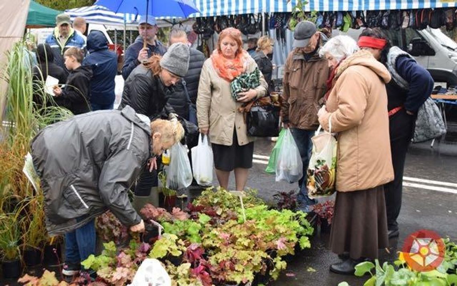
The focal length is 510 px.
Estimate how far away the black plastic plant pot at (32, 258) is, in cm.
405.1
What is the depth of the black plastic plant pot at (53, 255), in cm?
417.2
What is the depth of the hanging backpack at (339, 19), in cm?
1073.4
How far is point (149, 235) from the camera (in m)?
3.84
